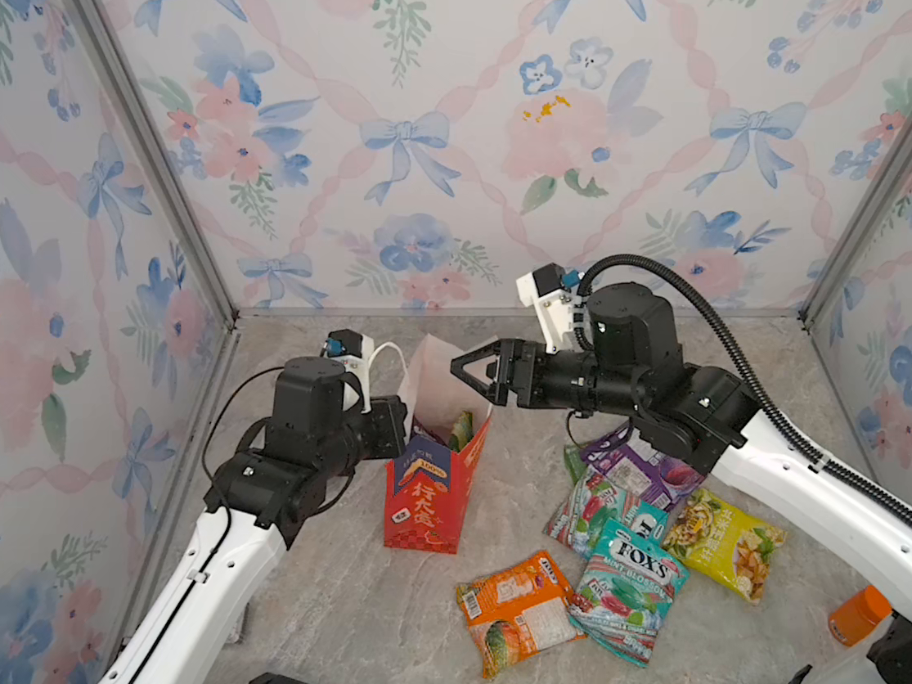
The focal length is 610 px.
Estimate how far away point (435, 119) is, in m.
0.967
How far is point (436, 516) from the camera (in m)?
0.856
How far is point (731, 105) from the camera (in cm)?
95.0
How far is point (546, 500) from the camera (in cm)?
97.1
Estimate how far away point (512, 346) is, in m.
0.583
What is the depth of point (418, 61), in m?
0.901
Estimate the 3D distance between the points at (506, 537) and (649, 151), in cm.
66.4
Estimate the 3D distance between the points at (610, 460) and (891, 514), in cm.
54.4
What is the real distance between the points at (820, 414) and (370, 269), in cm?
87.3
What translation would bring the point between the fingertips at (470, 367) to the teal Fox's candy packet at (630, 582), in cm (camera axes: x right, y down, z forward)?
21.8, 29.8, 18.0
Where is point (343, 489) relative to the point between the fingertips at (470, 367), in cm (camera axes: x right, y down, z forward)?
-13.9, 13.4, -0.3
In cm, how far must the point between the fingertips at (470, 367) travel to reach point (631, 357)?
20.4
